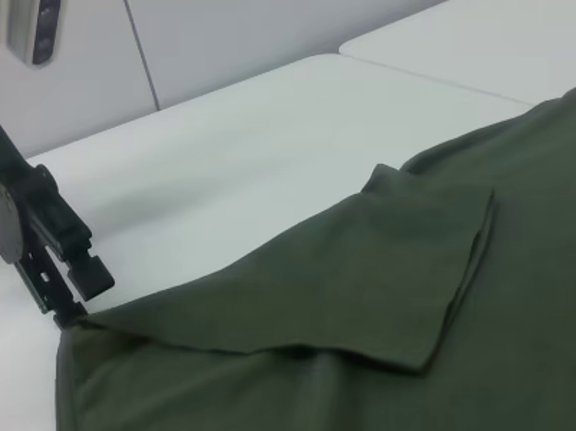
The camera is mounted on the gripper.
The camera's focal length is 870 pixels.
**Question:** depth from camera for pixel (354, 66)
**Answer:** about 35.3 inches

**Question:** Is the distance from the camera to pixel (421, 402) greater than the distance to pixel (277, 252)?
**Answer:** nope

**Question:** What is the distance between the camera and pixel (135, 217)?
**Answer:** about 26.5 inches

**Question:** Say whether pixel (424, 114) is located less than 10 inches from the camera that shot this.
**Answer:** nope

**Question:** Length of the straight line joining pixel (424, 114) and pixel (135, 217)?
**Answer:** about 10.0 inches

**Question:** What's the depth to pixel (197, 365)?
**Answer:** about 18.0 inches

